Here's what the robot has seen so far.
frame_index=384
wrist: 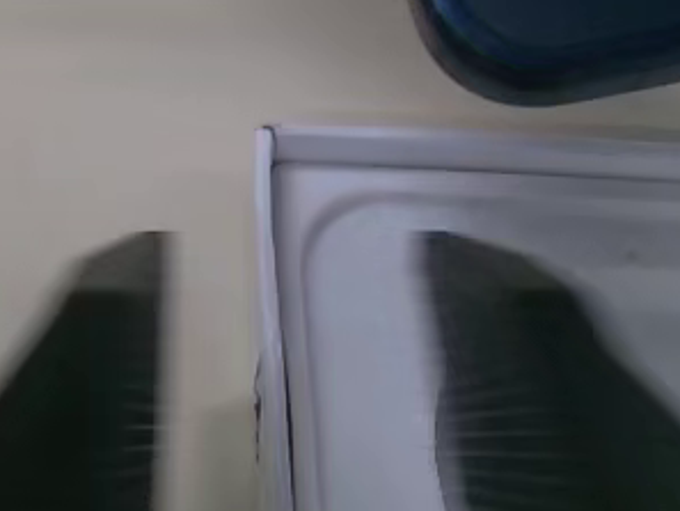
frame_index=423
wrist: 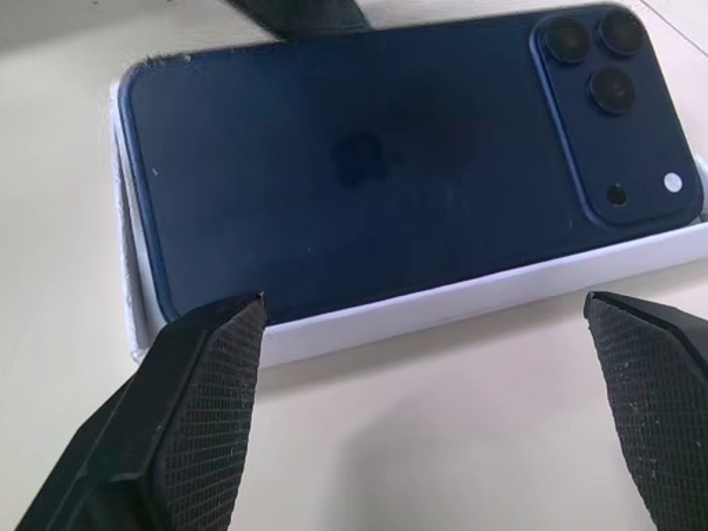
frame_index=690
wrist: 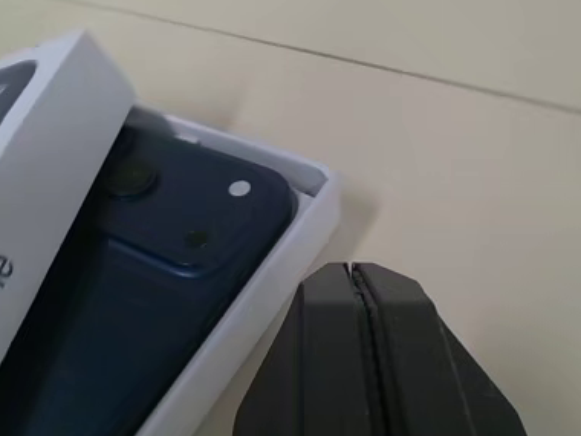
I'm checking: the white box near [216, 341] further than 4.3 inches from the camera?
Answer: Yes
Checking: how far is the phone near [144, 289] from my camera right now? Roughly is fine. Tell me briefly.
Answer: Roughly 6 inches.
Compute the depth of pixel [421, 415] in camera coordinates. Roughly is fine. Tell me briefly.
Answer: Close to 2 inches.
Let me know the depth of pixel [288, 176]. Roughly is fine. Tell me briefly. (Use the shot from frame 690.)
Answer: The camera is 7 inches from pixel [288, 176].
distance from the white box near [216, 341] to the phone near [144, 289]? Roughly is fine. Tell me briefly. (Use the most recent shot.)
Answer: 1 inch
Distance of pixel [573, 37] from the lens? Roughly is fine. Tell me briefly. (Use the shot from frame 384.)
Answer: I'd say 3 inches.
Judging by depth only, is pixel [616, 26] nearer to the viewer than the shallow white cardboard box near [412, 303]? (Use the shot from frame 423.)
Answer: No
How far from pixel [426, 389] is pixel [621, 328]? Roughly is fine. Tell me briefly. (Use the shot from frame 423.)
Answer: It's about 3 inches.
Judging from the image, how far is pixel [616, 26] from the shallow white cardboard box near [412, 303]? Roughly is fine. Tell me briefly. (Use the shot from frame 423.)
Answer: About 5 inches apart.
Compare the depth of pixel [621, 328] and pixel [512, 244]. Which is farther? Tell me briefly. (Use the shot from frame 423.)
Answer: Pixel [512, 244] lies farther out.
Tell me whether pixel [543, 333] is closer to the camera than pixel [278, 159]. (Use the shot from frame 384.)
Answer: Yes
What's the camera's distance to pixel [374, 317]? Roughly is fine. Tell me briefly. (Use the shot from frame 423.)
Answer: It's about 6 inches away.
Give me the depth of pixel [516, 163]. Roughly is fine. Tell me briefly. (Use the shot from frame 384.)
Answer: The camera is 6 inches from pixel [516, 163].
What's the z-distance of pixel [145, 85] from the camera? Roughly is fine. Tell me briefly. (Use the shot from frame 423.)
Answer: Looks like 6 inches.
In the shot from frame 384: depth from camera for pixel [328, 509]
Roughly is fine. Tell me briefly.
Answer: Roughly 4 inches from the viewpoint.
